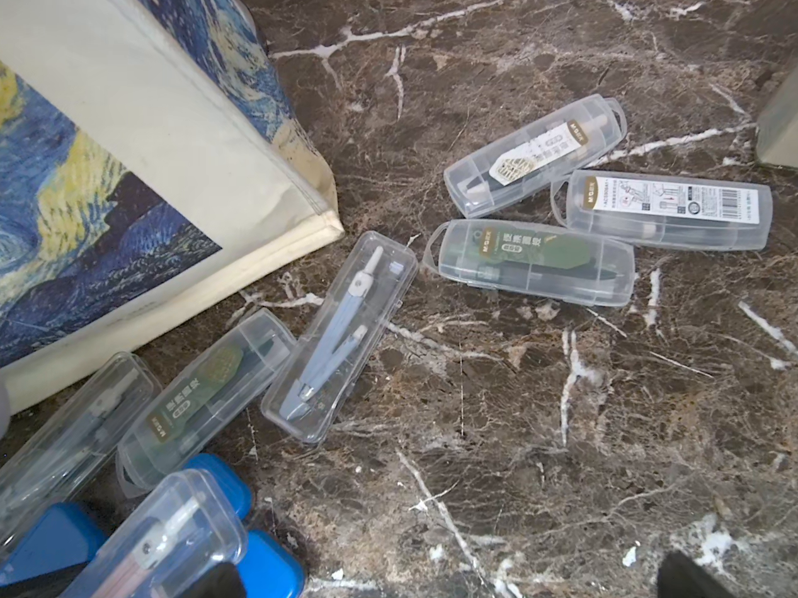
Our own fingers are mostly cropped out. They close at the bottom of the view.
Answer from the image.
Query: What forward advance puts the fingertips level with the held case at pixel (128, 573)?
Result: 0.062 m
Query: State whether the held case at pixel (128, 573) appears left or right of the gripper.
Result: left
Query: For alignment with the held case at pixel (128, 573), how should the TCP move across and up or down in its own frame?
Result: 0.145 m to the left, 0.085 m down
